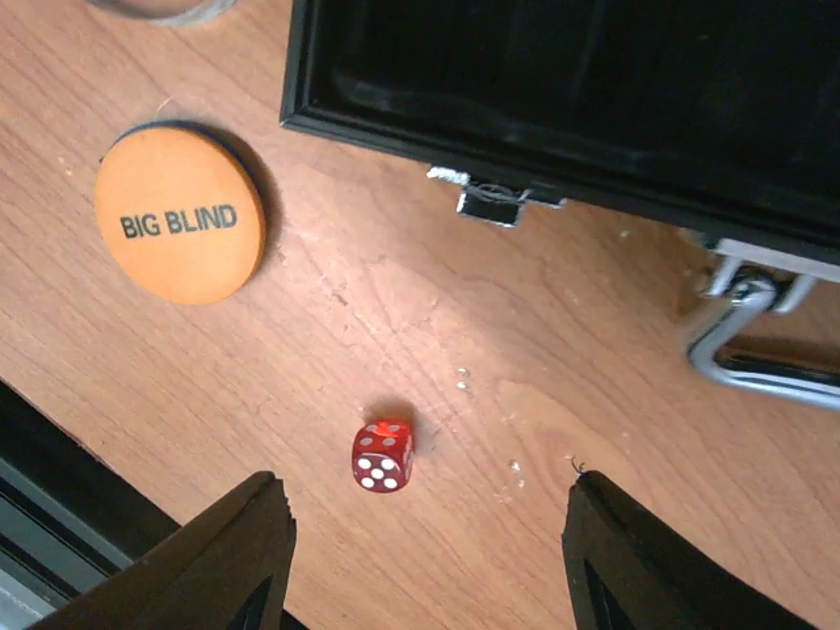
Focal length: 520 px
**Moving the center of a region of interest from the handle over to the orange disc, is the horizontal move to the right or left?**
Left.

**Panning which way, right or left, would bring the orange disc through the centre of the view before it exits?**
Left.

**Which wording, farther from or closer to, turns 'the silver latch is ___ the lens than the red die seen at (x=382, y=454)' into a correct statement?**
Closer to.

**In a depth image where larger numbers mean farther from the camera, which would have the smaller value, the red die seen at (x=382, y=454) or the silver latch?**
The silver latch.

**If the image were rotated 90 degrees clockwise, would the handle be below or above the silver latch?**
Below.

